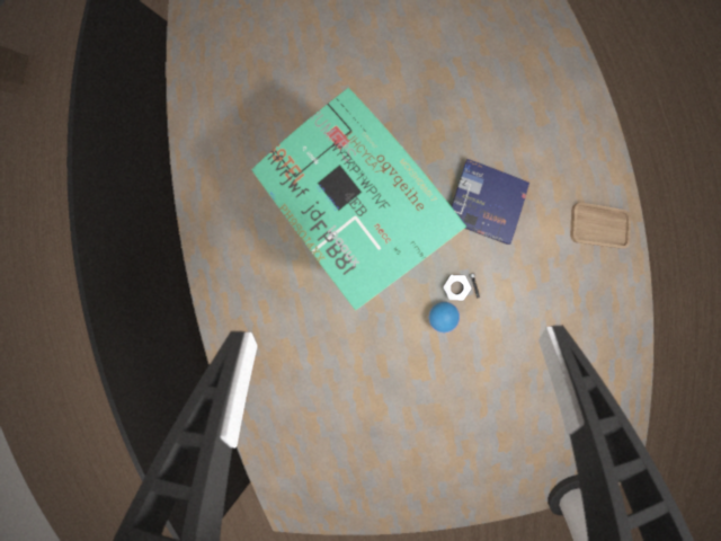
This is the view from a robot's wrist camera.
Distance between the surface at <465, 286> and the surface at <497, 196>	0.130 m
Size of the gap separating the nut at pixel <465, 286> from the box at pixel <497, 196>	0.062 m
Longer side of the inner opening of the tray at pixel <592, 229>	0.095 m
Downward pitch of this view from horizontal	79°
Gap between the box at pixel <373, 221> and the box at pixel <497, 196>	0.013 m
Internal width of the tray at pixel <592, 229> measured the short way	0.050 m
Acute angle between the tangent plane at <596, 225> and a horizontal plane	0°
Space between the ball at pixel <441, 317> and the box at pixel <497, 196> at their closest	0.102 m
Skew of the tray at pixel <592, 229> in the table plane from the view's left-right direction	4°
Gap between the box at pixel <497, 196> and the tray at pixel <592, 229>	0.080 m
